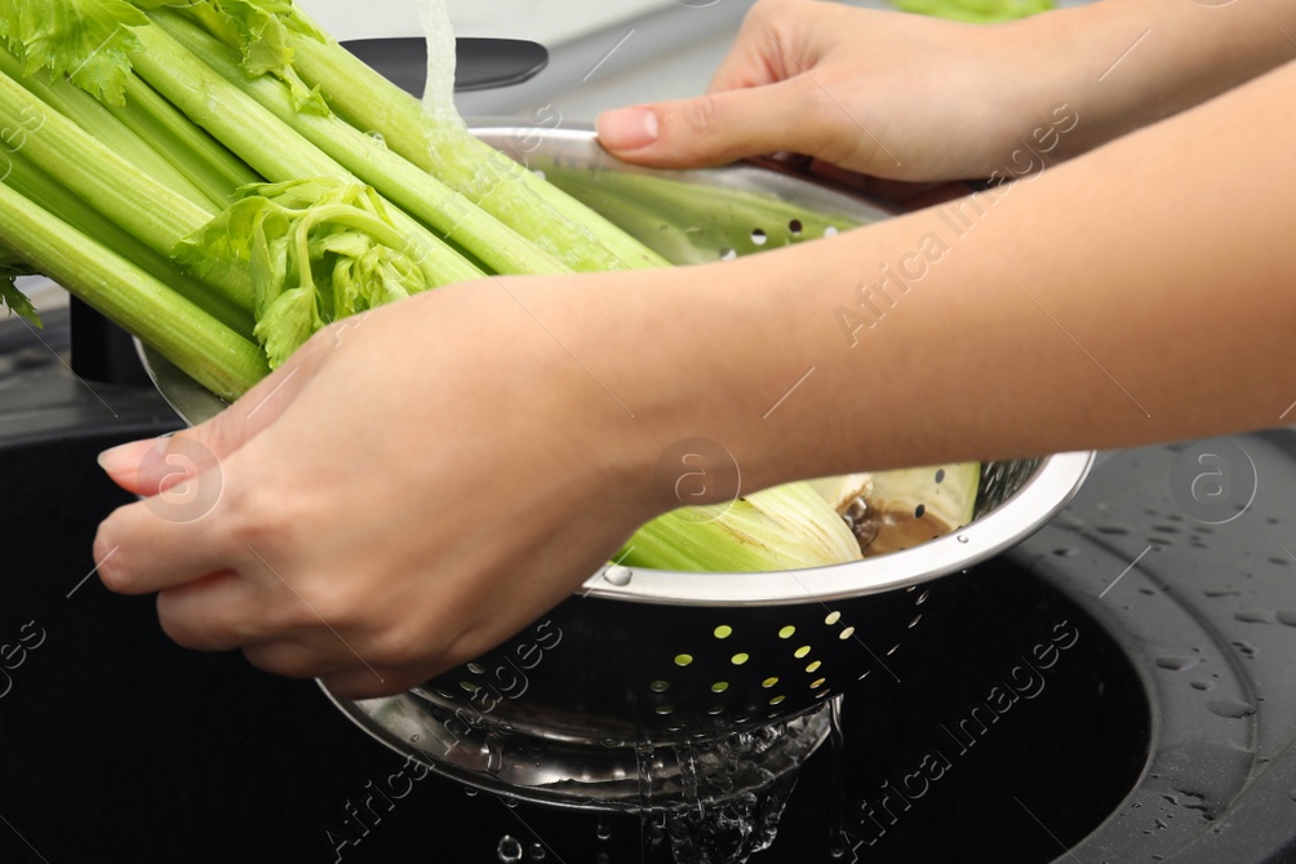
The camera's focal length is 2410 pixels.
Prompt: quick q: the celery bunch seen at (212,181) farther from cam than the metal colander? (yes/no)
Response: Yes

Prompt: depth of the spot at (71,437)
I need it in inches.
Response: 33.8

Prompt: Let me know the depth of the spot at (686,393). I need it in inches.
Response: 22.5

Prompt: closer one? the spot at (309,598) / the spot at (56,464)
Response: spot at (309,598)

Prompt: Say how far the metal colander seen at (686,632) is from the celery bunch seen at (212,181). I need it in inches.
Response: 8.8

